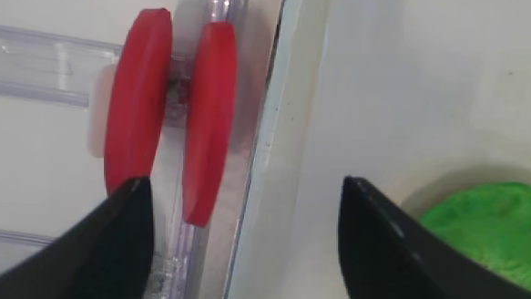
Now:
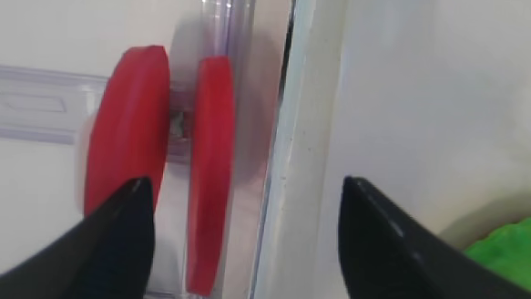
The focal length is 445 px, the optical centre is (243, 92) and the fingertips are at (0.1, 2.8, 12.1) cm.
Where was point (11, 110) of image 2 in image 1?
[18, 70]
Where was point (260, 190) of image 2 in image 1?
[248, 154]
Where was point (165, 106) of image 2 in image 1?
[167, 71]
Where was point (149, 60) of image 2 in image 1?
[160, 23]
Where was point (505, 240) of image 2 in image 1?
[459, 204]
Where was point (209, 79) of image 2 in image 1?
[212, 44]
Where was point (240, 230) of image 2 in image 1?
[227, 191]
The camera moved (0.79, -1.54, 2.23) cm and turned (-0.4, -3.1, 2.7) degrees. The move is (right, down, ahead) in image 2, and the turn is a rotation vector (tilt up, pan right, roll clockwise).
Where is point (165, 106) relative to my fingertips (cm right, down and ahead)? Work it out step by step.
Same point in image 1: (167, 71)
Lens distortion: small
Without the rotation = (167, 71) rotated by (0.4, 3.1, -2.7) degrees = (191, 71)
Shift in y = 71 - 106 = -35 px
Pixels from centre = 71 - 92 = -21 px
Depth = (focal length × move down - pixels from centre × move ahead) / shift = (445 × (-1.54) - (-21) × 2.23) / (-35) = (-685.3 - (-46.83)) / (-35) = -638.47 / (-35) = 18.2 cm
Right of the camera = (x - centre x) × depth / focal length = (165 - 243) × 18.2 / 445 = -3.2 cm
Down from the camera = (y - centre y) × depth / focal length = (106 - 92) × 18.2 / 445 = 0.6 cm
From the fingertips = (right, down, depth) - fingertips = (-3.2, 0.6, 18.2) - (0.1, 2.8, 12.1) = (-3.3, -2.2, 6.1) cm
Between the fingers? no
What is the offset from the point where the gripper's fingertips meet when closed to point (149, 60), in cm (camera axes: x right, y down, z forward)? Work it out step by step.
Same point in image 1: (160, 23)
Lens distortion: small
Without the rotation = (160, 23) rotated by (0.4, 3.1, -2.7) degrees = (181, 24)
Shift in y = 24 - 60 = -36 px
Pixels from centre = 24 - 92 = -68 px
Depth = (focal length × move down - pixels from centre × move ahead) / shift = (445 × (-1.54) - (-68) × 2.23) / (-36) = (-685.3 - (-151.64)) / (-36) = -533.66 / (-36) = 14.8 cm
Right of the camera = (x - centre x) × depth / focal length = (149 - 243) × 14.8 / 445 = -3.1 cm
Down from the camera = (y - centre y) × depth / focal length = (60 - 92) × 14.8 / 445 = -1.1 cm
From the fingertips = (right, down, depth) - fingertips = (-3.1, -1.1, 14.8) - (0.1, 2.8, 12.1) = (-3.2, -3.9, 2.7) cm
Between the fingers? no
